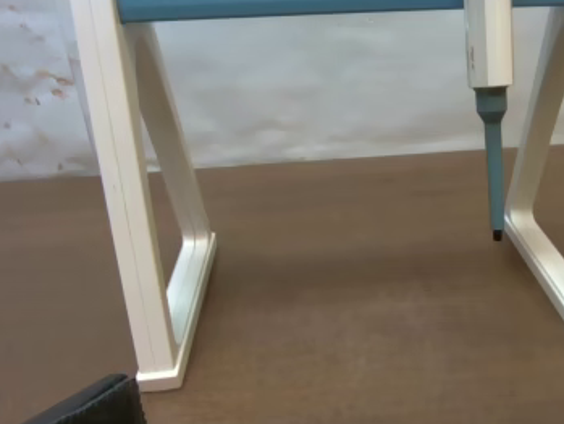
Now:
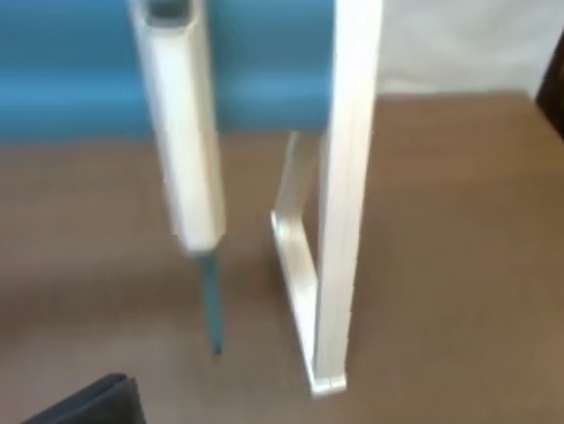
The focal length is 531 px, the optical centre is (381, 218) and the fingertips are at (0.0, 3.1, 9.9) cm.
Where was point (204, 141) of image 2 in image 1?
out of view
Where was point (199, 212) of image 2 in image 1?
[502, 54]
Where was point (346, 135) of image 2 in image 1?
out of view
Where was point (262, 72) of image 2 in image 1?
out of view
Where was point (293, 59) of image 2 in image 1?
out of view
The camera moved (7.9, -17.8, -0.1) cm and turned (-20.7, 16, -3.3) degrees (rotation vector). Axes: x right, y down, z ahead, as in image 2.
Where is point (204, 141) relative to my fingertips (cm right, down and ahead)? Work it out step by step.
Match in image 1: out of view, so can't triangulate
Depth ≈ 22.3 cm
Right of the camera = (x − centre x) × depth ÷ focal length = (204 − 381) × 22.3 ÷ 531 = -7.4 cm
Down from the camera = (y − centre y) × depth ÷ focal length = (141 − 218) × 22.3 ÷ 531 = -3.2 cm
From the fingertips = (right, down, depth) − fingertips = (-7.4, -3.2, 22.3) − (0.0, 3.1, 9.9) = (-7.4, -6.3, 12.4) cm
Is that point where the fingertips would close? no
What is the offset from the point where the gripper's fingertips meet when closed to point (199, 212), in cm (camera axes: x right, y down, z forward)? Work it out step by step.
Match in image 1: (502, 54)
Lens distortion: small
With the camera's turn undone = (502, 54) rotated by (20.7, -16, 3.3) degrees = (376, -181)
Shift in y = -181 − 212 = -393 px
Pixels from centre = -181 − 218 = -399 px
Depth = (focal length × move down − pixels from centre × move ahead) ÷ shift = (531 × (-17.8) − (-399) × (-0.1)) ÷ (-393) = (-9451.8 − 39.9) ÷ (-393) = -9491.7 ÷ (-393) = 24.2 cm
Right of the camera = (x − centre x) × depth ÷ focal length = (199 − 381) × 24.2 ÷ 531 = -8.3 cm
Down from the camera = (y − centre y) × depth ÷ focal length = (212 − 218) × 24.2 ÷ 531 = -0.3 cm
From the fingertips = (right, down, depth) − fingertips = (-8.3, -0.3, 24.2) − (0.0, 3.1, 9.9) = (-8.3, -3.4, 14.3) cm
Is that point where the fingertips would close? no
